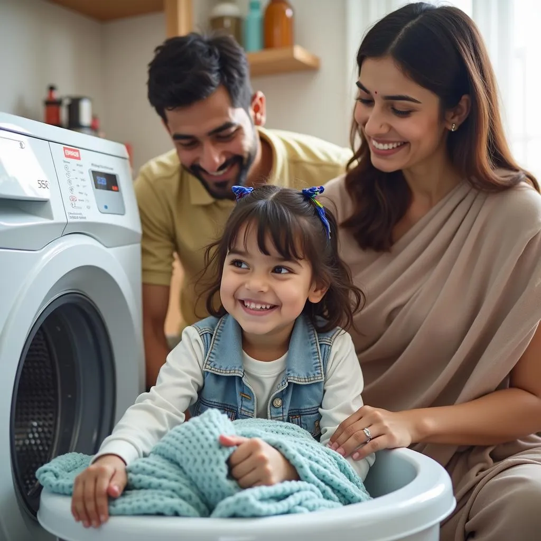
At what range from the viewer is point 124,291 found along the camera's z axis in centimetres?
130

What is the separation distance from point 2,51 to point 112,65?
58 centimetres

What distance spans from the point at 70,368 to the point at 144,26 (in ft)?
6.11

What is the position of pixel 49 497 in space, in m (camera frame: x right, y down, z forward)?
(-0.27, 0.28, 0.81)

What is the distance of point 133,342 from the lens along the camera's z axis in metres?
1.34

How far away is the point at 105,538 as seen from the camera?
733 millimetres

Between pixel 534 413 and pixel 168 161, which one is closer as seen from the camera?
pixel 534 413

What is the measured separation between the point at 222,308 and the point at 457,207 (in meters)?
0.50

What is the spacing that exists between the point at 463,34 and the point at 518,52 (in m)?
1.05

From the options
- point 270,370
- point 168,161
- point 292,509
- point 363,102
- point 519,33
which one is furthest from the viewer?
point 519,33

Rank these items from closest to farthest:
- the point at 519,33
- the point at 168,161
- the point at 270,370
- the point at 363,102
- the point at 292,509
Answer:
the point at 292,509 → the point at 270,370 → the point at 363,102 → the point at 168,161 → the point at 519,33

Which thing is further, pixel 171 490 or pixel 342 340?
pixel 342 340

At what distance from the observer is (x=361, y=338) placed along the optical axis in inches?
53.6

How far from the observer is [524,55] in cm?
211

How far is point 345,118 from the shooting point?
2.42 meters

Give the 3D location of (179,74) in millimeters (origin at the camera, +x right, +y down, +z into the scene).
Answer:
(-208, -449, 1516)

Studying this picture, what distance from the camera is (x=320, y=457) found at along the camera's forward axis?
87 centimetres

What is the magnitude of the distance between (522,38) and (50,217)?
5.59 ft

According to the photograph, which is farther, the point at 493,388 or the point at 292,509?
the point at 493,388

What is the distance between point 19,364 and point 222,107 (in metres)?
0.80

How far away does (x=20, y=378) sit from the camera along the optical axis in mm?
1203

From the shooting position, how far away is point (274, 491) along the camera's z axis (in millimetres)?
759

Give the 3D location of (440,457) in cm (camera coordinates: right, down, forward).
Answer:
(31, 34, 121)
